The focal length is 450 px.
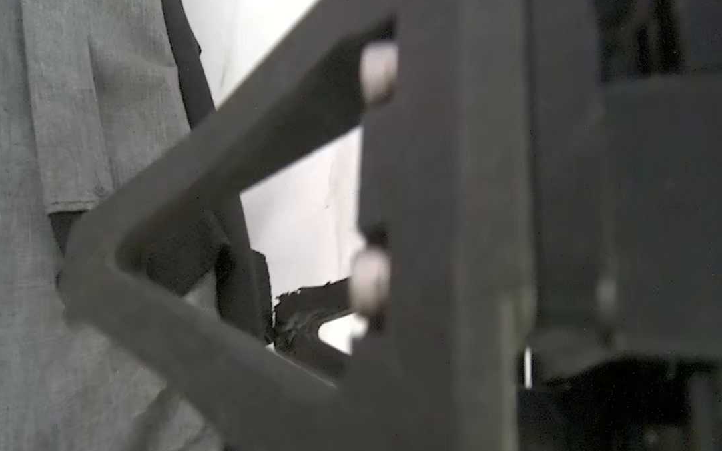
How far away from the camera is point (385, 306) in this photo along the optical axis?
0.180 feet

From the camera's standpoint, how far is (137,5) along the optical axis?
176mm

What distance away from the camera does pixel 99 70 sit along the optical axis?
154mm

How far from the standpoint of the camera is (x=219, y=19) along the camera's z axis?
27.7cm

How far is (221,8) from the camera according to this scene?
0.281m

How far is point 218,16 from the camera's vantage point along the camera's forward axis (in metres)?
0.278

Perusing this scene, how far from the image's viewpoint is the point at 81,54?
0.147m

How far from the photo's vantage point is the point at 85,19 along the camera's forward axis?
0.511 ft

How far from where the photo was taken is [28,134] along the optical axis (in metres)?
0.126
